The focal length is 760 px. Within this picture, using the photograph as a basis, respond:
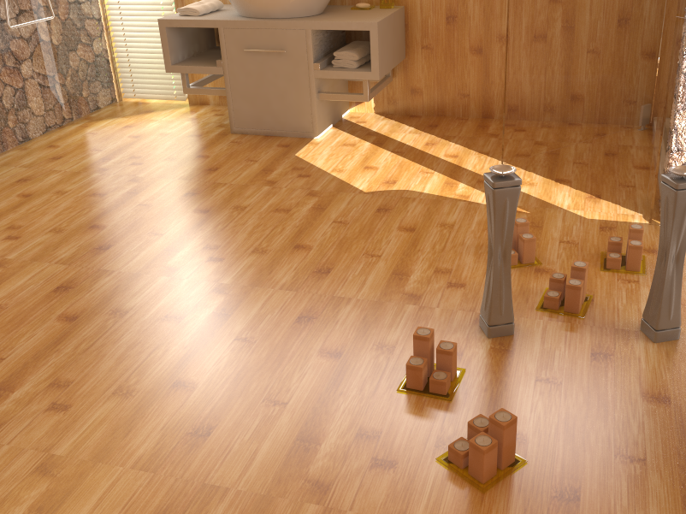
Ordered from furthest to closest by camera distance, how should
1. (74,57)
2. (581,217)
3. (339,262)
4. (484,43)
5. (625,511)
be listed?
(74,57), (484,43), (581,217), (339,262), (625,511)

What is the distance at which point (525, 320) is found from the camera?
2151 millimetres

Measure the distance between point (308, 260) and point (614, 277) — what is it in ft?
3.27

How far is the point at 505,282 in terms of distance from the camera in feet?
6.63

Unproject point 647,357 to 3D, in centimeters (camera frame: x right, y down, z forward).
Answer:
(80, 26, 195)

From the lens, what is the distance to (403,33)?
3887 millimetres

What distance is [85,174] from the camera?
3483 millimetres

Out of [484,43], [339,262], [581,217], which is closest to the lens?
[339,262]

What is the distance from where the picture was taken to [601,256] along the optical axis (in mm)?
2475

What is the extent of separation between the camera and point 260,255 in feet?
8.63

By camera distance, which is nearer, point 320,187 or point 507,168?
point 507,168

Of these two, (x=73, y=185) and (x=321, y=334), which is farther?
(x=73, y=185)

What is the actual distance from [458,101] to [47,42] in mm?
2161

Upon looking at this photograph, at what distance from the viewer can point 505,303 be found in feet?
6.70

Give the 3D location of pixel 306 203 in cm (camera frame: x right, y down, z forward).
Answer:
(-14, -22, 304)

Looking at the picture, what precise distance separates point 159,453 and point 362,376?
0.53 meters

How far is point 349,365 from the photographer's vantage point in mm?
2001

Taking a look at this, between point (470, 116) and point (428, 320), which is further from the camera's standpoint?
point (470, 116)

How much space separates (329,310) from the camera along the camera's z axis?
7.44 ft

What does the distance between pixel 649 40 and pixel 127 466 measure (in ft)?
9.80

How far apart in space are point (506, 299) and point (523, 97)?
1418 millimetres

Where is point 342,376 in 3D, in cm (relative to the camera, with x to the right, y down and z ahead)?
(0, 31, 196)

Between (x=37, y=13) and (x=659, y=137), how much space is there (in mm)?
3074
